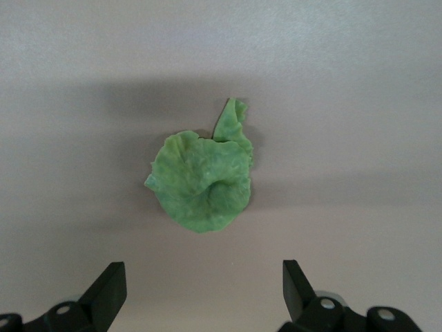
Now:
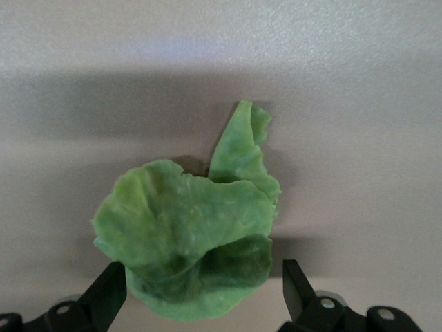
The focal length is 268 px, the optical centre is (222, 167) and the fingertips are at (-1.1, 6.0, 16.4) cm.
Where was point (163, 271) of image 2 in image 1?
[188, 192]
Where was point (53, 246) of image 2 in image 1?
[117, 185]
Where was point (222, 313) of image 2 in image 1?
[221, 227]
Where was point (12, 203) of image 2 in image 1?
[94, 159]
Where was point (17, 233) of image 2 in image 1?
[96, 177]
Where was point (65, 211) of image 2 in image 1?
[126, 163]
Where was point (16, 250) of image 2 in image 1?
[94, 187]
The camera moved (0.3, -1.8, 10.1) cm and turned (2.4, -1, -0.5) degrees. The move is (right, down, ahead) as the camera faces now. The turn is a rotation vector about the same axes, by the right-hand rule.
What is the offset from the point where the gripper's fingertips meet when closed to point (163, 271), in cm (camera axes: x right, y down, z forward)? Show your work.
In image 1: (188, 192)
Lens distortion: small
With the camera's turn undone = (188, 192) rotated by (-2.4, 1, 0.5) degrees = (192, 203)
Disparity in y = 203 − 271 = -68 px
Pixels from centre = 203 − 167 = 36 px
Depth = (focal length × move down − pixels from centre × move ahead) / disparity = (268 × (-1.8) − 36 × 10.1) / (-68) = (-482.4 − 363.6) / (-68) = -846 / (-68) = 12.4 cm
Right of the camera = (x − centre x) × depth / focal length = (163 − 222) × 12.4 / 268 = -2.7 cm
Down from the camera = (y − centre y) × depth / focal length = (271 − 167) × 12.4 / 268 = 4.8 cm
Offset = (right, down, depth) − fingertips = (-2.7, 4.8, 12.4) − (-1.1, 6.0, 16.4) = (-1.6, -1.2, -4.0) cm
If I closed now, would that point be between the fingertips? maybe
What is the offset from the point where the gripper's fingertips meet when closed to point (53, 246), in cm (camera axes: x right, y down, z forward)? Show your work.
In image 1: (117, 185)
Lens distortion: small
With the camera's turn undone = (117, 185) rotated by (-2.4, 1, 0.5) degrees = (122, 195)
Disparity in x = 122 − 53 = 69 px
Pixels from centre = 122 − 222 = -100 px
Depth = (focal length × move right − pixels from centre × move ahead) / disparity = (268 × 0.3 − (-100) × 10.1) / 69 = (80.4 − (-1010)) / 69 = 1090.4 / 69 = 15.8 cm
Right of the camera = (x − centre x) × depth / focal length = (53 − 222) × 15.8 / 268 = -10.0 cm
Down from the camera = (y − centre y) × depth / focal length = (246 − 167) × 15.8 / 268 = 4.7 cm
Offset = (right, down, depth) − fingertips = (-10.0, 4.7, 15.8) − (-1.1, 6.0, 16.4) = (-8.9, -1.3, -0.6) cm
If I closed now, would that point be between the fingertips? no
